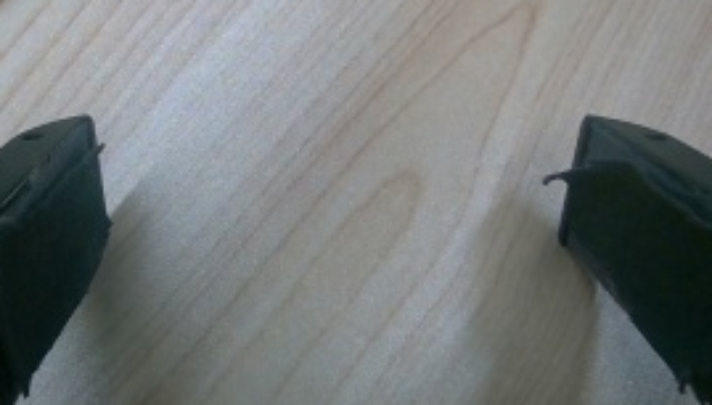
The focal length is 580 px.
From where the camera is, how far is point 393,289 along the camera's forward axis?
10.0 centimetres

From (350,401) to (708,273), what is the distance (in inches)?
2.06

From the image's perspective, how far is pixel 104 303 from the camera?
0.094 metres

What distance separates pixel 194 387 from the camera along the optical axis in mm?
91

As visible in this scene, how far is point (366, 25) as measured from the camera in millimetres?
118

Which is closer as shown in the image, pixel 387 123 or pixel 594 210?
pixel 594 210

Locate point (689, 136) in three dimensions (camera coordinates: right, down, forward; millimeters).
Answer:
(63, -13, 117)

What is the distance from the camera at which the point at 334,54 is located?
0.378ft

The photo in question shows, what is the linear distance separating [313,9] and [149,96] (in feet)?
0.128

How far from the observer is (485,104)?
0.376 feet

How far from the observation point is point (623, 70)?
0.396ft

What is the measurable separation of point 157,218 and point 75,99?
3.1 centimetres

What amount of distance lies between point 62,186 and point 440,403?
0.066m

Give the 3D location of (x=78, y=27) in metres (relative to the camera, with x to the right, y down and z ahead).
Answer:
(-0.058, -0.036, 0.111)

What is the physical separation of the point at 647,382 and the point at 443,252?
37 millimetres

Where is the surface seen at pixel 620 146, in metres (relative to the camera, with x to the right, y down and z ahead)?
(0.036, -0.008, 0.084)

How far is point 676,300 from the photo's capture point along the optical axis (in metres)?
0.076

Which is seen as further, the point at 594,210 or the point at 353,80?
the point at 353,80

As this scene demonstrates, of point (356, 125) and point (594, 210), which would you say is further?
point (356, 125)

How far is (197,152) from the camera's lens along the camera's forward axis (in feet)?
0.344
